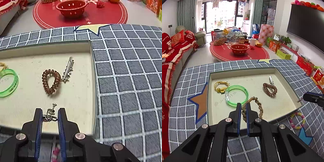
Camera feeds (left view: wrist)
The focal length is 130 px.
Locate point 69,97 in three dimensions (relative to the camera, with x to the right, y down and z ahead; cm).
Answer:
(-2.3, 3.1, 24.1)

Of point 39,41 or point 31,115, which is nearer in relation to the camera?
point 31,115

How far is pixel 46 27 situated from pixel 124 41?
0.47m

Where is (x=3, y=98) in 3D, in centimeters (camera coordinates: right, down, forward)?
(-17.2, 4.1, 24.1)

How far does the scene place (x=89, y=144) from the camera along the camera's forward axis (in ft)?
0.23

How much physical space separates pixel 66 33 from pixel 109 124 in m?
0.30

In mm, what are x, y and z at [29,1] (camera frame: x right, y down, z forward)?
(-886, -1527, 1916)

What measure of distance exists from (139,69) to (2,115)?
1.053 feet

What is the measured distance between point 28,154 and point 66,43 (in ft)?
0.89

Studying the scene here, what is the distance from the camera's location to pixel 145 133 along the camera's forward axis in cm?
19.3

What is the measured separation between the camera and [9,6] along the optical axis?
1309mm

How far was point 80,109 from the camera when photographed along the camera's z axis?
0.742 ft

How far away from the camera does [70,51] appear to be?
0.31 metres

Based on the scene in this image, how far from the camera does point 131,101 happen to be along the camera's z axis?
231mm

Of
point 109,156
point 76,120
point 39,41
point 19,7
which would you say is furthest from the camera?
point 19,7

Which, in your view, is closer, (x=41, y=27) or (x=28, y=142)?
(x=28, y=142)

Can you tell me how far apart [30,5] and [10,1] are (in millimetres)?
754

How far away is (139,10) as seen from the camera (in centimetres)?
165.0

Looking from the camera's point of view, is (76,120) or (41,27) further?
(41,27)

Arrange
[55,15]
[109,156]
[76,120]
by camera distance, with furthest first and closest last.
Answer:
1. [55,15]
2. [76,120]
3. [109,156]

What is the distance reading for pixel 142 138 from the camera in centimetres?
18.9

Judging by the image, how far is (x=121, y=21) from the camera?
630 millimetres

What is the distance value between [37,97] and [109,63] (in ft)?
0.58
